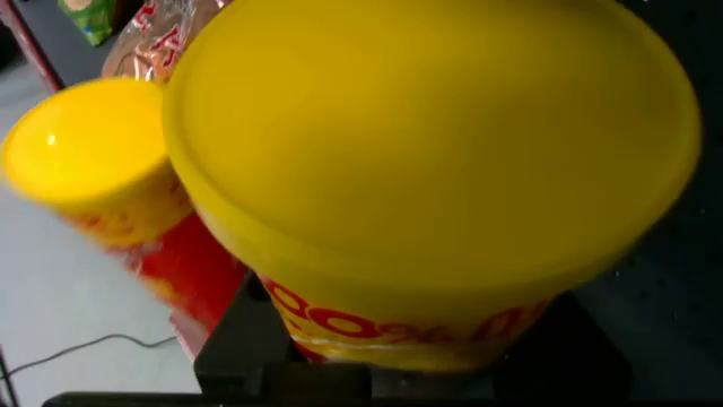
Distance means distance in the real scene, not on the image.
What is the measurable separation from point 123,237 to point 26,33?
659mm

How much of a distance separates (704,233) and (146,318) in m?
1.399

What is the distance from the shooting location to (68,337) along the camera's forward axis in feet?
3.987

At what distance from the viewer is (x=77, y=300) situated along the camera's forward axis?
1.276 metres

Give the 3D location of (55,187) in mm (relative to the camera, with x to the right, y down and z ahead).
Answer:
(-108, -6, 133)

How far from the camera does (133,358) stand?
1171 millimetres

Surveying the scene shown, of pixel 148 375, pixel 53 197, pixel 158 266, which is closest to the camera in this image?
pixel 53 197

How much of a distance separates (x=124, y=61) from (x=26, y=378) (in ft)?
4.177

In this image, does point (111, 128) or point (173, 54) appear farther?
point (173, 54)

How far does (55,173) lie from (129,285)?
136.7 centimetres

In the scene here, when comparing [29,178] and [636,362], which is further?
[636,362]

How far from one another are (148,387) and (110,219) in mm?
1235

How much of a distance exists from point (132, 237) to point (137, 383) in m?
1.249

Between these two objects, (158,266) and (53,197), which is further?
(158,266)

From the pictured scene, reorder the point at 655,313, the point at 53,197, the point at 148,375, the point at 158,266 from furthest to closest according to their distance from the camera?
1. the point at 148,375
2. the point at 655,313
3. the point at 158,266
4. the point at 53,197

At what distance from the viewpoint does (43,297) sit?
1288mm

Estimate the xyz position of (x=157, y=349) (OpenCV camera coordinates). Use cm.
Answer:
(-63.6, 46.1, 117.9)

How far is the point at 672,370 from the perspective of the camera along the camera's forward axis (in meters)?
0.302

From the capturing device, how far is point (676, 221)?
26.2 cm

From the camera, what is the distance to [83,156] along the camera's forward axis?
0.139m

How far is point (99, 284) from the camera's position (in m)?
1.300

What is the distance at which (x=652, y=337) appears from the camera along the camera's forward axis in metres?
0.311

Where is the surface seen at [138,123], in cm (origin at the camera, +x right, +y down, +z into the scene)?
(-8.7, -3.2, 14.7)
